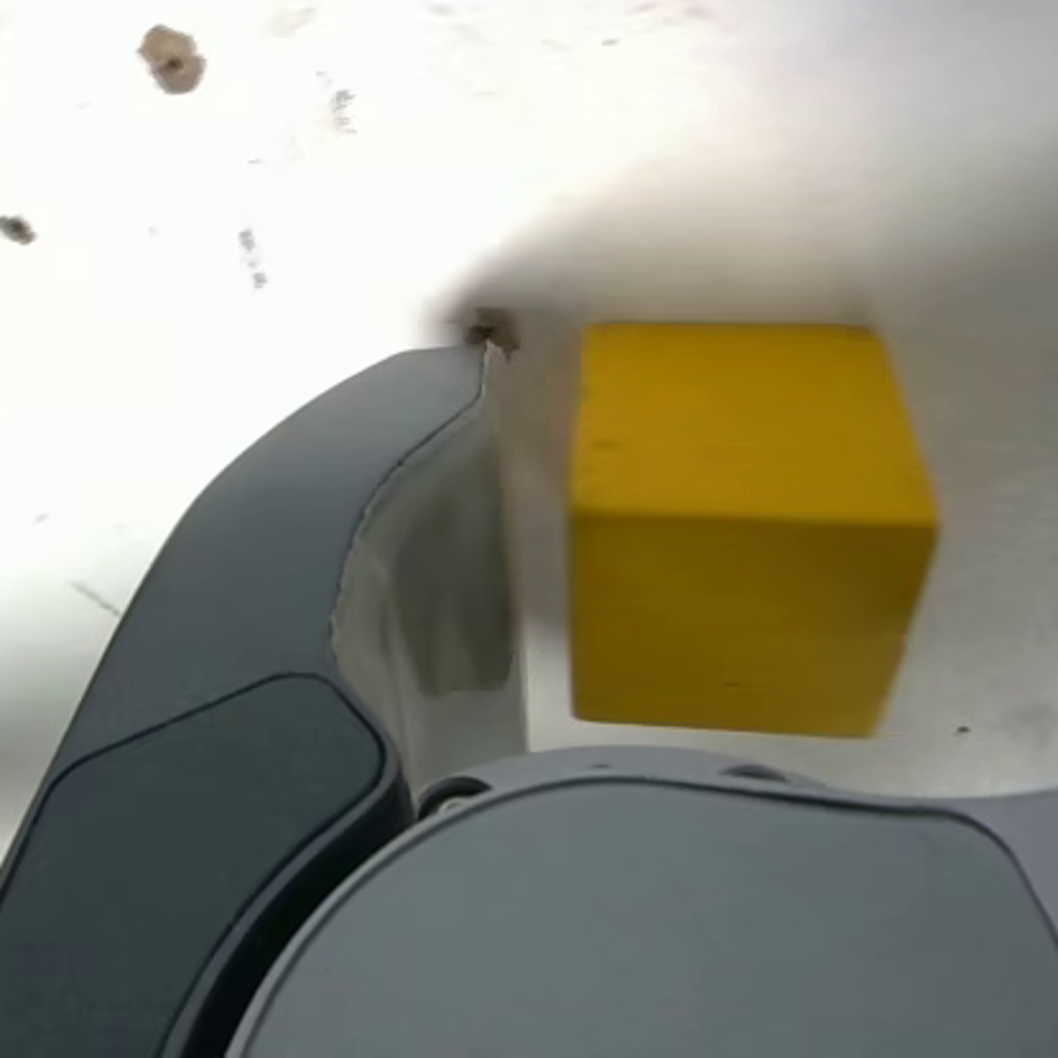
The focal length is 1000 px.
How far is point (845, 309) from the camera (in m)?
0.14
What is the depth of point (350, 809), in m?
0.07
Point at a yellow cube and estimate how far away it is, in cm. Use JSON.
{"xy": [745, 526], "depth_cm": 10.8}
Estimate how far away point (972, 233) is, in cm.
12.6
